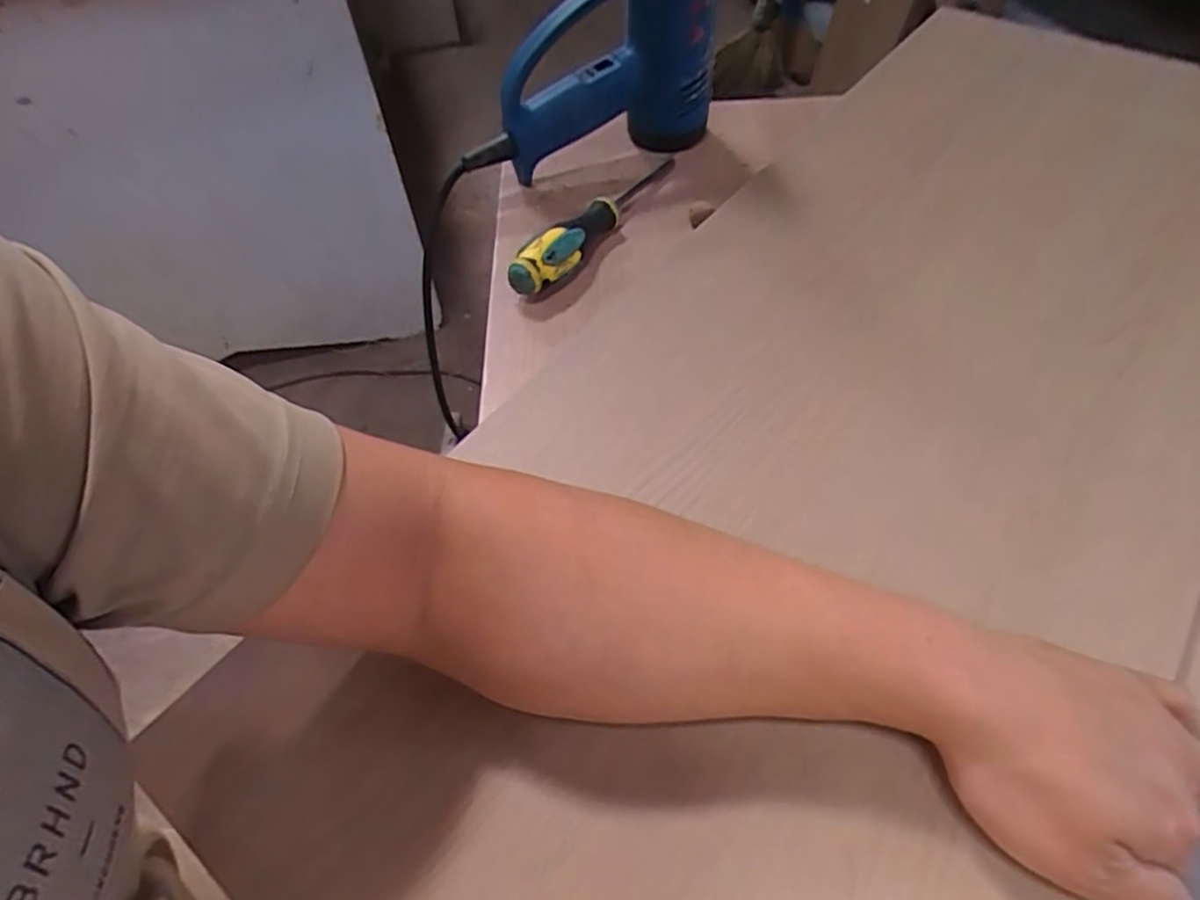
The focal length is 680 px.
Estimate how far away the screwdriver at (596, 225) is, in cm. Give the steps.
Opposite edges: (507, 277), (674, 165)
Physical span parallel to the image plane ~ 16.1 cm
Span in the image = sqrt((674 - 507)**2 + (277 - 165)**2) = 201 px
Distance from the camera = focal length * physical span / span in the image = 680 * 16.1 / 201 = 54.5 cm
